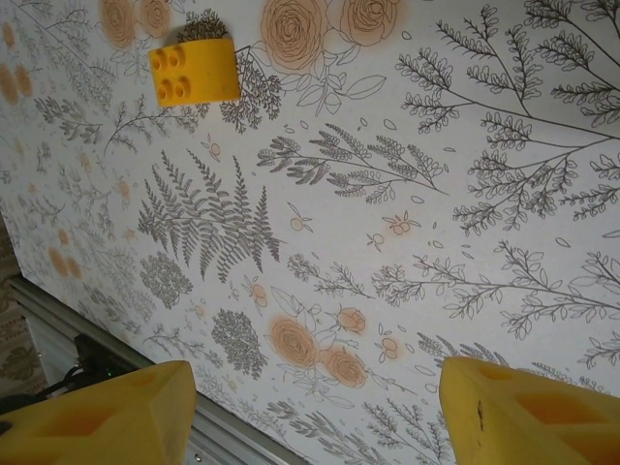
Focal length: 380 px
In this image, is the yellow lego at (195,72) narrower than 2 cm? Reply YES or NO.
Answer: NO.
How far does the camera sit from the yellow lego at (195,72)?
Answer: The camera is separated from the yellow lego at (195,72) by 20.5 cm.
